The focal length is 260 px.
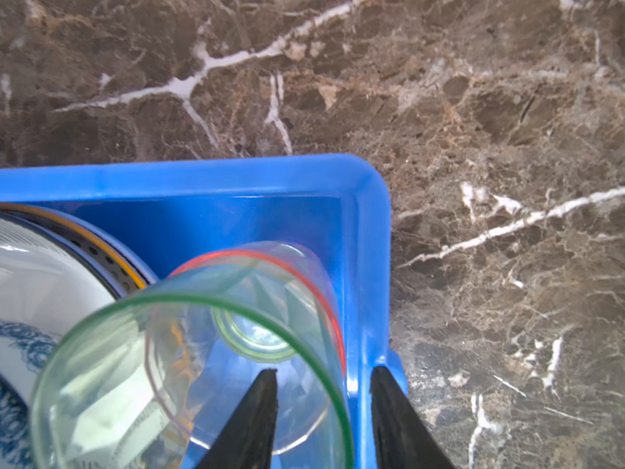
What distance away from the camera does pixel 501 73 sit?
0.165 m

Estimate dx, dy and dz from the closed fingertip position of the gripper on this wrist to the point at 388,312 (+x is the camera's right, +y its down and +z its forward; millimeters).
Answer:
(26, -22, 5)

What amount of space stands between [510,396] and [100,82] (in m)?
0.380

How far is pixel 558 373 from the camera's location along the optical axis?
193mm

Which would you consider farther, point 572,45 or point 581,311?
point 581,311

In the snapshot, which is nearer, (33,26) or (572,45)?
(572,45)

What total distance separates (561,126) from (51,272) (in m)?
0.345

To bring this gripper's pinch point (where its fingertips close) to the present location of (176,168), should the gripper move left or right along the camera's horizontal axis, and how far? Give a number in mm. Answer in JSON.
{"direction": "left", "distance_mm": 53}

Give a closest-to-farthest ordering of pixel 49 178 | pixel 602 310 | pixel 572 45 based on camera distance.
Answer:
pixel 49 178 < pixel 572 45 < pixel 602 310

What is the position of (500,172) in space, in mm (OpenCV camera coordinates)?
(130, -40, 175)

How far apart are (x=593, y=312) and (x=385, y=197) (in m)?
0.212

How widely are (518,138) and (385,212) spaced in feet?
0.483

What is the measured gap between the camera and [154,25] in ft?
0.608

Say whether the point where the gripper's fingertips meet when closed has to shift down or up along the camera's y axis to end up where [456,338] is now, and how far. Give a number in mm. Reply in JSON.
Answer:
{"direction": "down", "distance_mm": 25}

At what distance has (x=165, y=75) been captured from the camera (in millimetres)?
190

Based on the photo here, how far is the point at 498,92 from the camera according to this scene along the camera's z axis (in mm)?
168

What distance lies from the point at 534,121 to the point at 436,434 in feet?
0.767

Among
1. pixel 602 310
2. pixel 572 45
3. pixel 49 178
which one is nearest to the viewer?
pixel 49 178

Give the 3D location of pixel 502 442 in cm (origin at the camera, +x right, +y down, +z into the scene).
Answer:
(15.5, 15.8, 20.7)

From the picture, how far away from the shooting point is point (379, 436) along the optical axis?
0.082m

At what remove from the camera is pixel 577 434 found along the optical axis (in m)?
0.199

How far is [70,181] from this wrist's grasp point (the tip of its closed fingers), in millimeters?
117

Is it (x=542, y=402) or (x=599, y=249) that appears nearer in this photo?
(x=599, y=249)

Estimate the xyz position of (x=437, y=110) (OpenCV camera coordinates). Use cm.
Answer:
(8.5, -7.9, 17.3)

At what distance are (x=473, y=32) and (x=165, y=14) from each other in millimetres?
206

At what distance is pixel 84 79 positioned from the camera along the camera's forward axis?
0.197 meters

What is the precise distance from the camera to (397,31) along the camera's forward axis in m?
0.169
